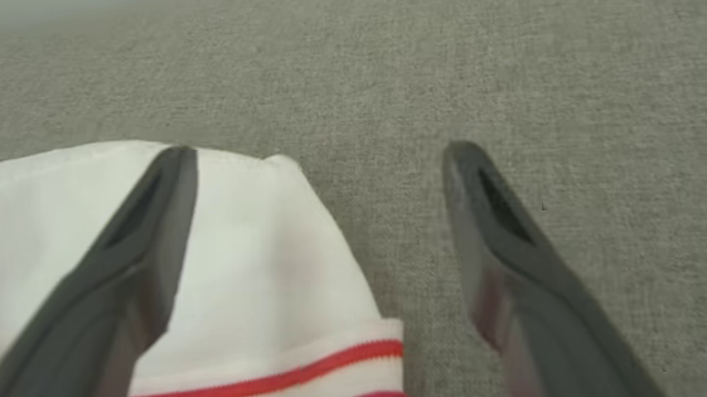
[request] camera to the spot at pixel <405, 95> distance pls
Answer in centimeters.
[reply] 19.6
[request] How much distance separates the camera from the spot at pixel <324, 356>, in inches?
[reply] 5.7
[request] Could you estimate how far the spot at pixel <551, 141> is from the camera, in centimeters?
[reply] 17.2
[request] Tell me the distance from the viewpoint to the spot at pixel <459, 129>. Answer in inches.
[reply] 7.2
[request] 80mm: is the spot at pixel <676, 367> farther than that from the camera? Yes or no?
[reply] Yes.
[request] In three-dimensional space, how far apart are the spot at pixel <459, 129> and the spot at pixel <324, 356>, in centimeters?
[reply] 7.7
